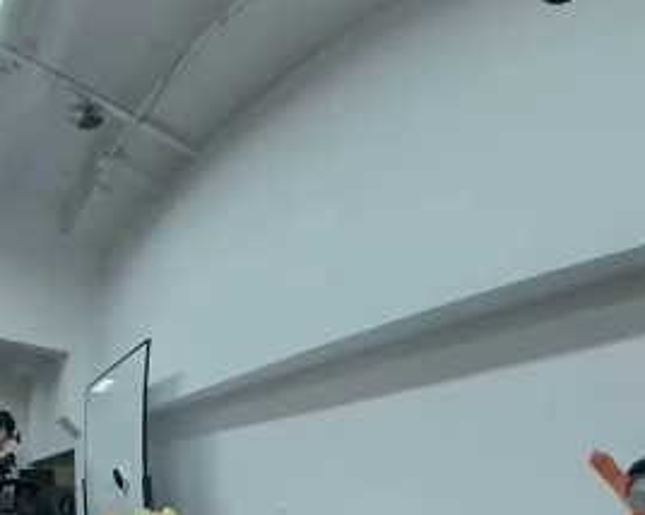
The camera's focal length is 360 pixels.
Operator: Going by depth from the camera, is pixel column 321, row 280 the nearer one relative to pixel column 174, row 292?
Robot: Yes.
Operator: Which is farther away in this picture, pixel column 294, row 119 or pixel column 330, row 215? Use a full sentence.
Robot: In terms of distance to the camera, between pixel column 294, row 119 and pixel column 330, row 215 the larger belongs to pixel column 294, row 119.
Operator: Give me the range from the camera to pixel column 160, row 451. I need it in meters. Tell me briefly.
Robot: Pixel column 160, row 451 appears at a camera distance of 1.98m.
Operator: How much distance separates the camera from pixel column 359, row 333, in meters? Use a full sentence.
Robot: The range from the camera to pixel column 359, row 333 is 0.98m.
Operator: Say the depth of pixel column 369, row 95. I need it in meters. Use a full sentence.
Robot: The distance from the camera to pixel column 369, row 95 comes out to 1.40m.
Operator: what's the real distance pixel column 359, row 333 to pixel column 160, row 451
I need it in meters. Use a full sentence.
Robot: Pixel column 359, row 333 and pixel column 160, row 451 sit about 1.70m from each other.
